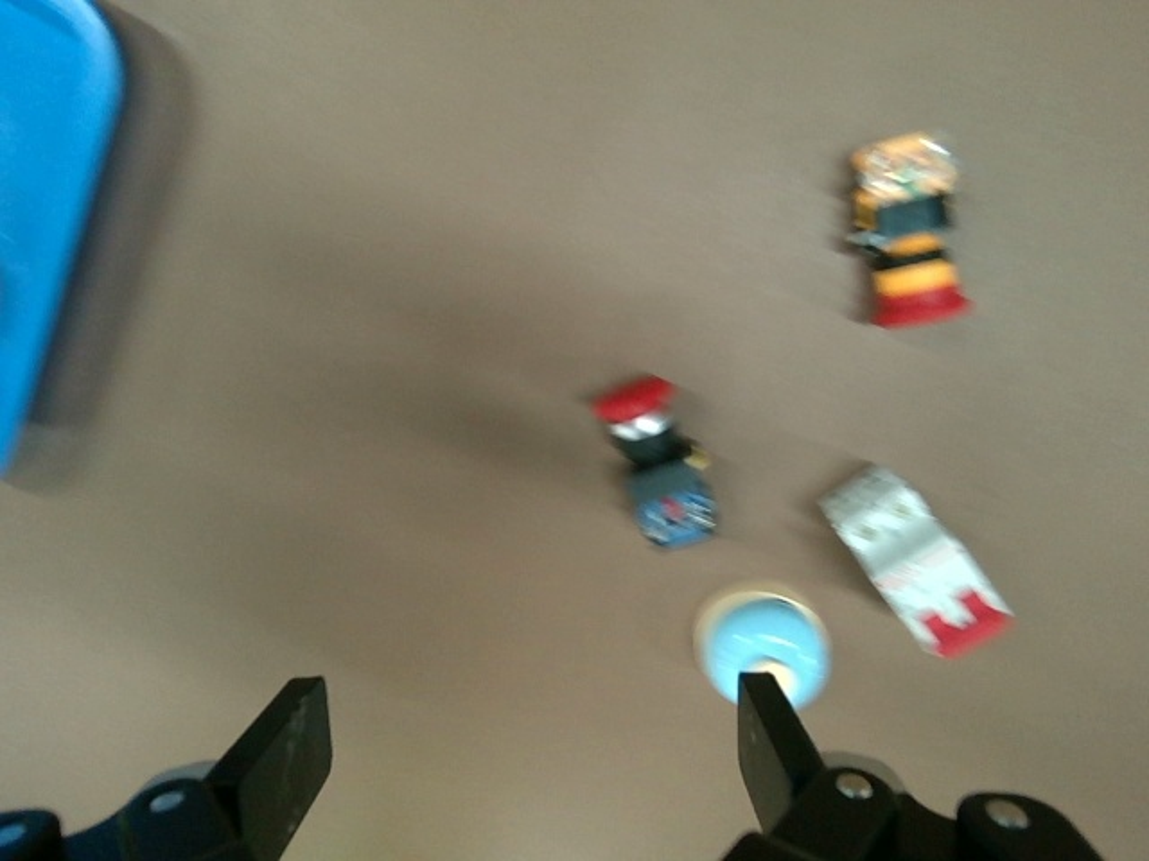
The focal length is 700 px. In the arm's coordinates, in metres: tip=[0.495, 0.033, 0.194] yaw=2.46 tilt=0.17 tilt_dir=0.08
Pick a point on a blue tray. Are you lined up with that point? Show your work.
Blue tray: at (61, 67)
Going straight down, the gripper lands at: (601, 459)
Gap right in the image ≈ -0.259 m
Gap up in the image ≈ 0.194 m
Image right, in the arm's axes = (cos(yaw), sin(yaw)) = (cos(2.46), sin(2.46)) = (-0.777, 0.630)
Image up, in the arm's axes = (-sin(yaw), cos(yaw)) = (-0.630, -0.777)
Move = gap right · image right + gap up · image up = -0.259 · (-0.777, 0.630) + 0.194 · (-0.630, -0.777) = (0.079, -0.314) m
Target = tip + move = (0.495, 0.033) + (0.079, -0.314) = (0.574, -0.281) m
Distance to move = √(0.079² + (-0.314)²) = 0.324 m
Lined up (within 0.02 m)? 0.324 ≥ 0.02, so no
